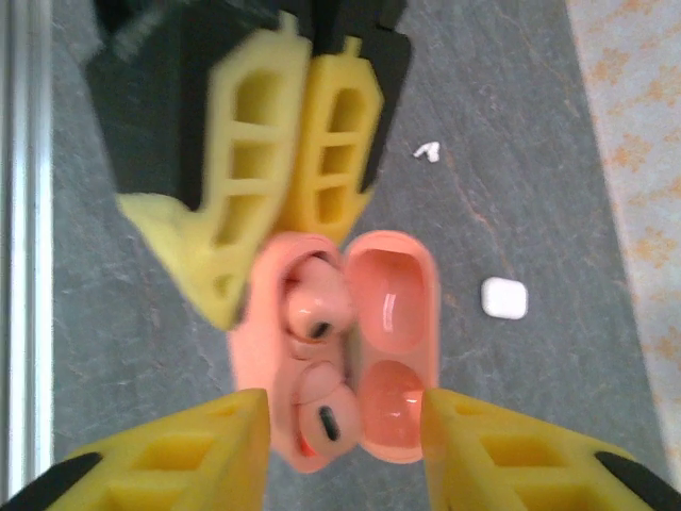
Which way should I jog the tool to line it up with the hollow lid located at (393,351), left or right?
right

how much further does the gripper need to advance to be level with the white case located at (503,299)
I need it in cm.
32.4

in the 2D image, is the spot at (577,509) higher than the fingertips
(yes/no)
no

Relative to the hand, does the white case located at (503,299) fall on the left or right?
right

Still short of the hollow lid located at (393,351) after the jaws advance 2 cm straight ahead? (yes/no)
no

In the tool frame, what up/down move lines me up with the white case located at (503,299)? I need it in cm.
17.7 down

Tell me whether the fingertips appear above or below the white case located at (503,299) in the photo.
below

